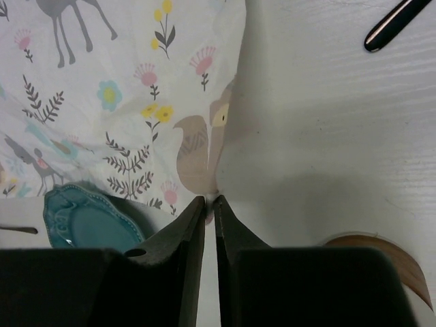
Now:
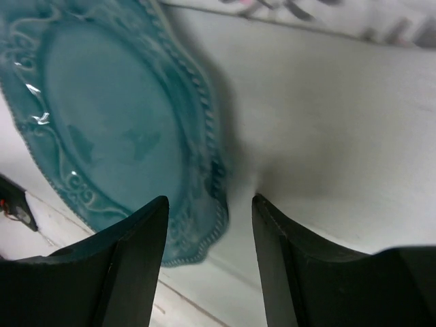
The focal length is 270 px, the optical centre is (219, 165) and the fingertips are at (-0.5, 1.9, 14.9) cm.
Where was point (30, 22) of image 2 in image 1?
[63, 210]
